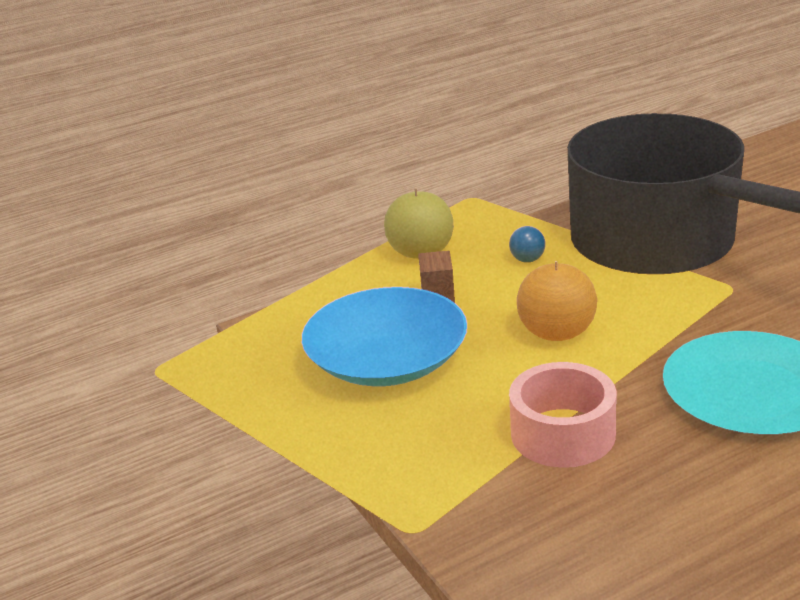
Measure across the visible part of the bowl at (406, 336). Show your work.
True size ≈ 16.8 cm
Edges: (302, 336), (464, 336)
Size in the image = 464 - 302 = 162 px
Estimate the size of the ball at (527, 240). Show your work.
True size ≈ 4.2 cm
Edges: (527, 226), (527, 262)
Size in the image = 262 - 226 = 36 px
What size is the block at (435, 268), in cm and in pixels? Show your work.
True size ≈ 4.7 cm
Edges: (434, 252), (438, 293)
Size in the image = √((438 - 434)² + (293 - 252)²) = 41 px
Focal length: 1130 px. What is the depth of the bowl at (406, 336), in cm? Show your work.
Distance = focal length × true size / size in the image = 1130 × 16.8 / 162 = 117.2 cm
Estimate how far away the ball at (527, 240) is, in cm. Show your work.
Distance = focal length × true size / size in the image = 1130 × 4.2 / 36 = 131.8 cm
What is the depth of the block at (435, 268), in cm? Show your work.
Distance = focal length × true size / size in the image = 1130 × 4.7 / 41 = 129.5 cm
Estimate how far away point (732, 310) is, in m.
1.21
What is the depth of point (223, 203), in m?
2.98
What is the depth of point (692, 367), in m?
1.11
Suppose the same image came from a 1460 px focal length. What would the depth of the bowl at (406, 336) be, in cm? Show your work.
Distance = focal length × true size / size in the image = 1460 × 16.8 / 162 = 151.4 cm
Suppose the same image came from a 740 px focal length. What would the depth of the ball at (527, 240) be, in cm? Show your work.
Distance = focal length × true size / size in the image = 740 × 4.2 / 36 = 86.3 cm
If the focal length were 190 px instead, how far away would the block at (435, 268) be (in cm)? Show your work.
Distance = focal length × true size / size in the image = 190 × 4.7 / 41 = 21.8 cm
